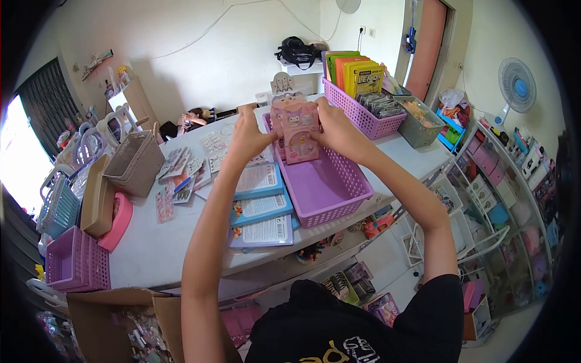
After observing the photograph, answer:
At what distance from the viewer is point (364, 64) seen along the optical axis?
359 millimetres

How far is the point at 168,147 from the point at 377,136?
54.7 centimetres

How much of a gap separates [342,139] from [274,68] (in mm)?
2204

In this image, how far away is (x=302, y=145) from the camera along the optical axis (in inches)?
13.85

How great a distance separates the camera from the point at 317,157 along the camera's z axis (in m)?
0.373

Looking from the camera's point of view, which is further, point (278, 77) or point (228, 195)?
point (278, 77)

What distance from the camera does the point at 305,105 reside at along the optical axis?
30.5cm

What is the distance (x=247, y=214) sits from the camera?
27.2cm

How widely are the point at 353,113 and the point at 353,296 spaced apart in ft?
3.891

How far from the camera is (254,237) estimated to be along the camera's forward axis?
0.264 metres

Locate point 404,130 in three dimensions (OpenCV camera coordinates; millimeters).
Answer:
(310, -124, 406)

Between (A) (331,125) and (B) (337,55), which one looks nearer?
(A) (331,125)

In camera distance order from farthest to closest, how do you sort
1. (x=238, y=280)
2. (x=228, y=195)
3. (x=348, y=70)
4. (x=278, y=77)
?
(x=238, y=280) > (x=348, y=70) > (x=278, y=77) > (x=228, y=195)

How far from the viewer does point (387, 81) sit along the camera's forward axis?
456 mm

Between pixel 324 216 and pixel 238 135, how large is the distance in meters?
0.173

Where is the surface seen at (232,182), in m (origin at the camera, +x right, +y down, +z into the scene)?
(-0.071, 0.007, 0.240)

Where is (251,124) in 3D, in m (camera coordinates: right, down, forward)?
(-0.052, -0.080, 0.271)

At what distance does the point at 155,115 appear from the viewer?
1883 mm

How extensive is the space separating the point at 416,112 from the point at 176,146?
64.5 cm

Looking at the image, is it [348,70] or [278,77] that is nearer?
[278,77]

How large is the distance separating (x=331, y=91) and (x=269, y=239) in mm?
427

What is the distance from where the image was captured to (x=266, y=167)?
31.7 centimetres

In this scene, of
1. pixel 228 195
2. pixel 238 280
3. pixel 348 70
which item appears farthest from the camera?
pixel 238 280
